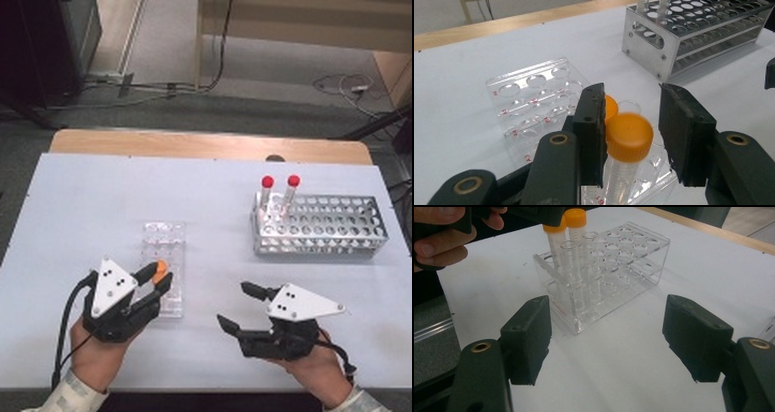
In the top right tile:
[request] Guess how far the orange-capped tube near (x=626, y=148) is from the lens.
[A] 7.0 inches
[B] 3.4 inches
[reply] B
[request] Guess how far the point at (x=500, y=171) is from the lens.
[A] 18.5 inches
[B] 26.7 inches
[C] 12.8 inches
[D] 8.8 inches
[reply] D
[request] Guess how far the point at (x=436, y=89) is from the lens.
[A] 12.0 inches
[B] 6.5 inches
[reply] A
[request] Guess how far the point at (x=672, y=1) is from the lens.
[A] 14.1 inches
[B] 9.3 inches
[C] 32.9 inches
[D] 21.6 inches
[reply] A
[request] Guess how far the point at (x=452, y=97) is from the lens.
[A] 7.3 inches
[B] 11.7 inches
[reply] B
[request] Guess how far the point at (x=431, y=159) is from the lens.
[A] 1.2 inches
[B] 9.2 inches
[C] 4.6 inches
[D] 2.3 inches
[reply] B
[request] How do the point at (x=686, y=171) and the point at (x=469, y=195) compare, which is closer to the camera?
[A] the point at (x=469, y=195)
[B] the point at (x=686, y=171)
[reply] A
[request] For the log: distance between the orange-capped tube near (x=626, y=148) and the point at (x=436, y=89)?
[A] 3.4 inches
[B] 12.1 inches
[C] 6.4 inches
[D] 22.8 inches
[reply] B
